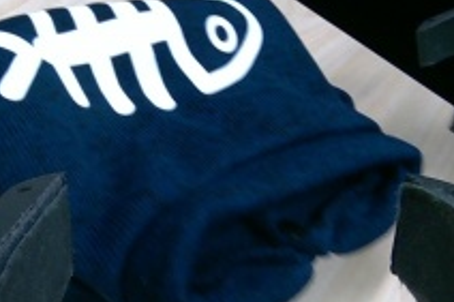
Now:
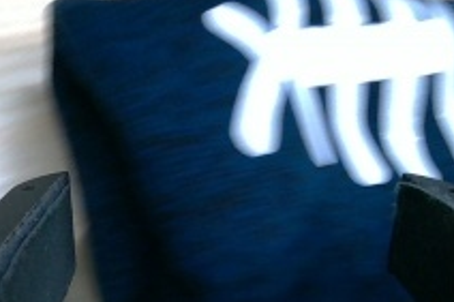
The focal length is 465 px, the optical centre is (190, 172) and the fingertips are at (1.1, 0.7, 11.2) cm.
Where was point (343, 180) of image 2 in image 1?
[107, 117]
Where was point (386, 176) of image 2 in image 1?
[135, 108]
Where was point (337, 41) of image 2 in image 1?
[83, 36]
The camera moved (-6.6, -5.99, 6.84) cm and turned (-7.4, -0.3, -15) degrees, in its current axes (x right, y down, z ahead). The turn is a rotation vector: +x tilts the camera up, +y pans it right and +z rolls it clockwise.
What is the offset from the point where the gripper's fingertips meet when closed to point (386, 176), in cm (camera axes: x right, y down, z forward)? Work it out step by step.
In image 1: (135, 108)
Lens distortion: small
With the camera's turn undone = (135, 108) rotated by (7.4, 0.3, 15) degrees = (163, 34)
Disparity in x = 163 - 386 = -223 px
Pixels from centre = 163 - 190 = -27 px
Depth = (focal length * move right - pixels from centre * move ahead) / disparity = (465 * (-6.6) - (-27) * 6.84) / (-223) = (-3069 - (-184.68)) / (-223) = -2884.32 / (-223) = 12.9 cm
Right of the camera = (x - centre x) * depth / focal length = (386 - 190) * 12.9 / 465 = 5.4 cm
Down from the camera = (y - centre y) * depth / focal length = (176 - 172) * 12.9 / 465 = 0.1 cm
Offset = (right, down, depth) - fingertips = (5.4, 0.1, 12.9) - (1.1, 0.7, 11.2) = (4.3, -0.6, 1.7) cm
Between the fingers? no
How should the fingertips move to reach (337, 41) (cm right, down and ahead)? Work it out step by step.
In image 1: (83, 36)
Lens distortion: small
With the camera's turn undone = (83, 36) rotated by (7.4, 0.3, 15) degrees = (129, -56)
Disparity in x = 129 - 337 = -208 px
Pixels from centre = 129 - 190 = -61 px
Depth = (focal length * move right - pixels from centre * move ahead) / disparity = (465 * (-6.6) - (-61) * 6.84) / (-208) = (-3069 - (-417.24)) / (-208) = -2651.76 / (-208) = 12.7 cm
Right of the camera = (x - centre x) * depth / focal length = (337 - 190) * 12.7 / 465 = 4.0 cm
Down from the camera = (y - centre y) * depth / focal length = (41 - 172) * 12.7 / 465 = -3.6 cm
Offset = (right, down, depth) - fingertips = (4.0, -3.6, 12.7) - (1.1, 0.7, 11.2) = (2.9, -4.3, 1.5) cm
Between the fingers? no
